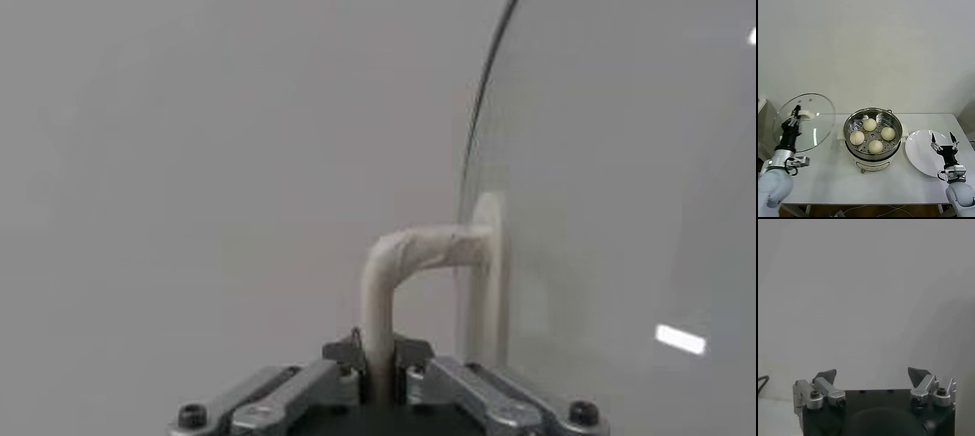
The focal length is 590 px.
<question>Compute the depth of pixel (164,317) in camera coordinates. (Unit: centimetres) Round it.</question>
<answer>~54 centimetres</answer>
<question>What depth does the camera see pixel (369,6) at? (Unit: centimetres) Round it.</question>
<answer>~49 centimetres</answer>
<question>Depth to pixel (253,267), please. (Unit: centimetres) Round it.</question>
<answer>~53 centimetres</answer>
